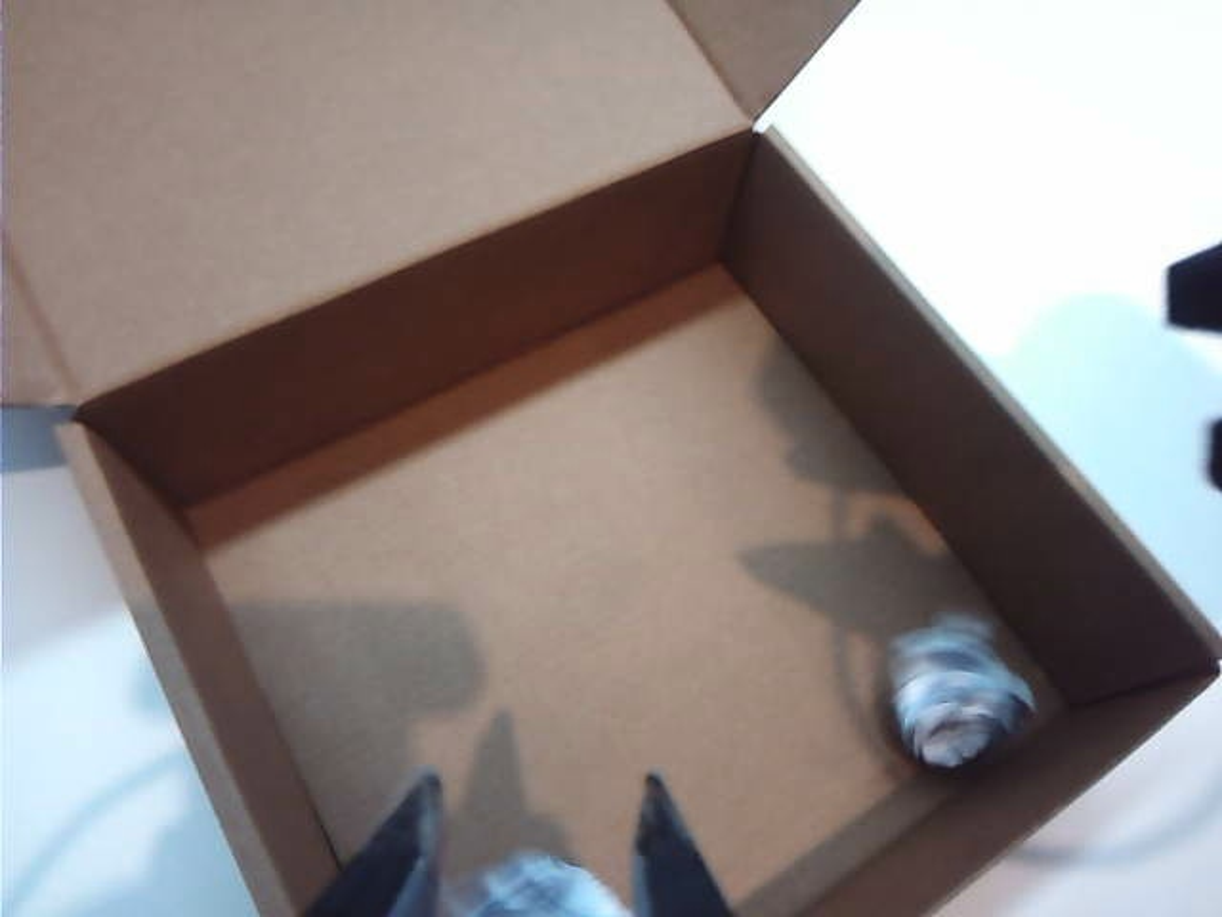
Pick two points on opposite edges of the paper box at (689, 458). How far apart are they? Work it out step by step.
True size ≈ 23.7 cm
Edges: (71, 458), (1062, 458)
Size in pixels = 1062 − 71 = 991 px
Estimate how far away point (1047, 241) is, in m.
0.331
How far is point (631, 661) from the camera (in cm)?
24.9
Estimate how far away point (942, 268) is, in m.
0.321
